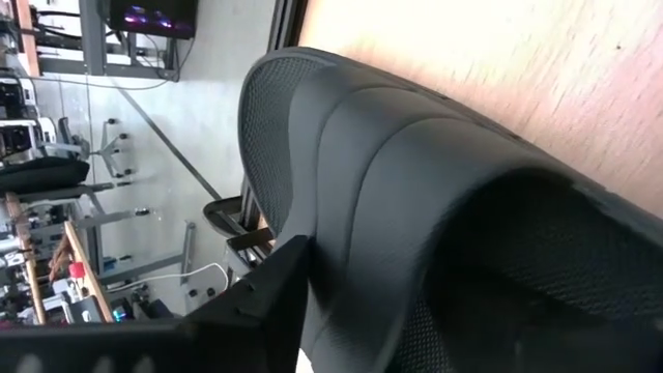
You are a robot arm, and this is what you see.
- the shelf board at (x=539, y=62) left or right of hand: right
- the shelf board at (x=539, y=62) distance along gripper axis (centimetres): 13.8
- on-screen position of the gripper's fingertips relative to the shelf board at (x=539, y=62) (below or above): below
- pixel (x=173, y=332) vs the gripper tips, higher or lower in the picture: lower
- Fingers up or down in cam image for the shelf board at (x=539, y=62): up
